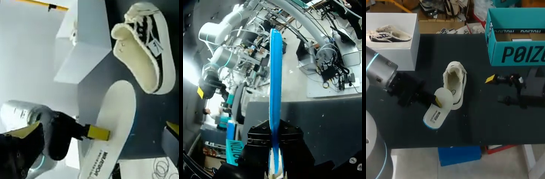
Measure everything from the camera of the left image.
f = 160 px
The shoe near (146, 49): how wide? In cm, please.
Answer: 13.4 cm
